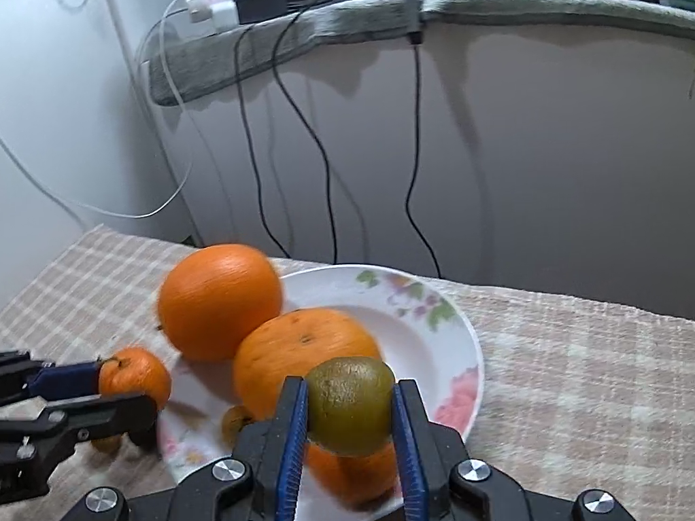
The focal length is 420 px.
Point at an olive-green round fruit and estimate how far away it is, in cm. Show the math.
Position in the image: (347, 390)
Opposite edges: (350, 357), (350, 456)
Apparent size = 456 − 357 = 99 px
Physical size ≈ 3.0 cm
Depth = focal length × physical size ÷ apparent size = 420 × 3.0 ÷ 99 = 12.7 cm
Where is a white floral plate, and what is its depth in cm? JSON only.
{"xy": [426, 338], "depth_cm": 23.4}
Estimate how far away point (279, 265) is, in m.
0.357
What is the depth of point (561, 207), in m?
0.397
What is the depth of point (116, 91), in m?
0.521
